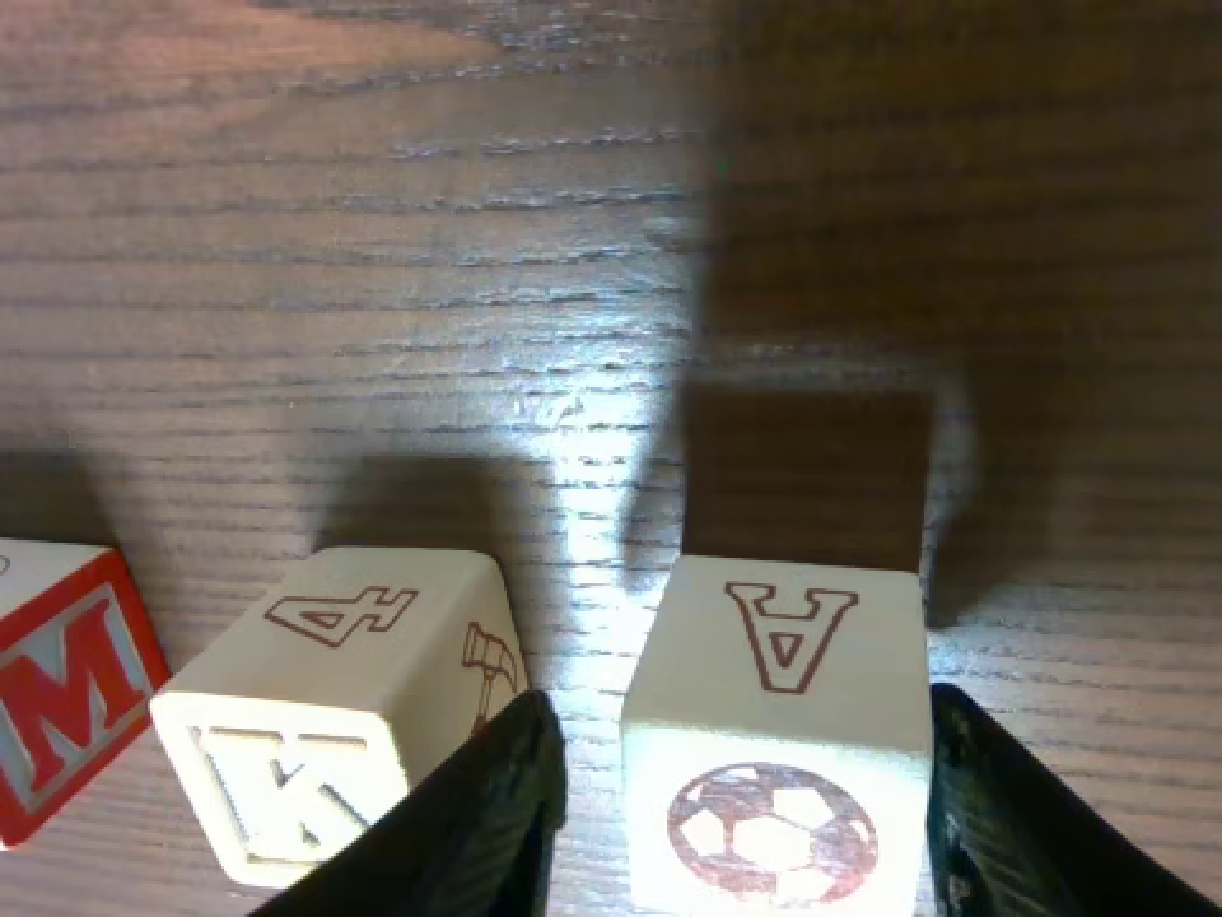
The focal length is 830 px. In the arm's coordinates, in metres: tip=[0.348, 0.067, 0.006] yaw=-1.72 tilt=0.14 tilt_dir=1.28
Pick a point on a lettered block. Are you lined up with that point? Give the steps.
Lettered block: at (39, 658)
Spot straight below the gripper: (723, 758)
Error right in the picture ≈ -0.094 m
Error up in the picture ≈ 0.000 m
Picture right, in the arm's axes = (cos(yaw), sin(yaw)) = (cos(-1.72), sin(-1.72)) = (-0.149, -0.989)
Picture up, in the arm's axes = (-sin(yaw), cos(yaw)) = (0.989, -0.149)
Move = error right × picture right + error up × picture up = -0.094 × (-0.149, -0.989) + 0.000 × (0.989, -0.149) = (0.014, 0.093) m
Goal = tip + move = (0.348, 0.067) + (0.014, 0.093) = (0.362, 0.160) m
Distance to move = √(0.014² + 0.093²) = 0.094 m
Lined up (within 0.02 m)? 0.094 ≥ 0.02, so no
